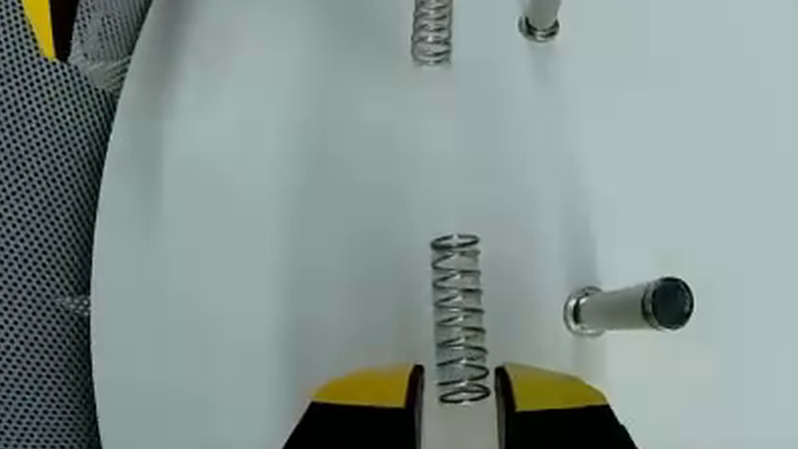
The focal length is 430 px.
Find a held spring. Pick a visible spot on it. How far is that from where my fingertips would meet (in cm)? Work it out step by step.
Where the fingertips would meet: pixel (454, 392), depth ≈ 12.5 cm
Held spring: pixel (460, 307), depth ≈ 13.1 cm
Ahead = object depth − fingertip depth = 13.1 − 12.5 = 0.6 cm
Right of the fingertips ≈ 0.2 cm
Down from the fingertips ≈ -2.7 cm
Total distance = √(ahead² + right² + down²) = √(0.6² + 0.2² + (-2.7)²) = 2.8 cm
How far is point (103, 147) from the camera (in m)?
0.168
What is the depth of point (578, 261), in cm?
13.7
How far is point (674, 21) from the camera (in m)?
0.178
